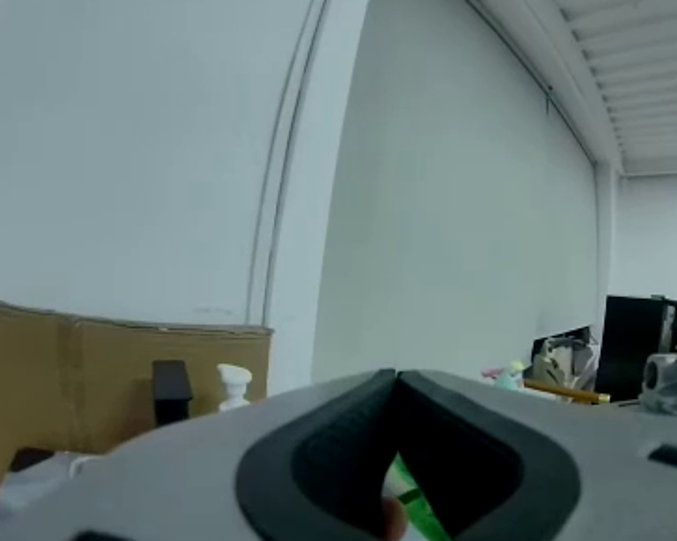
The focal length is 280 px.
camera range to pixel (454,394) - 85 mm
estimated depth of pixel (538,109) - 1491 mm
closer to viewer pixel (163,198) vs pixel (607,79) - pixel (163,198)
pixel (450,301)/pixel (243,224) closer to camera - pixel (243,224)
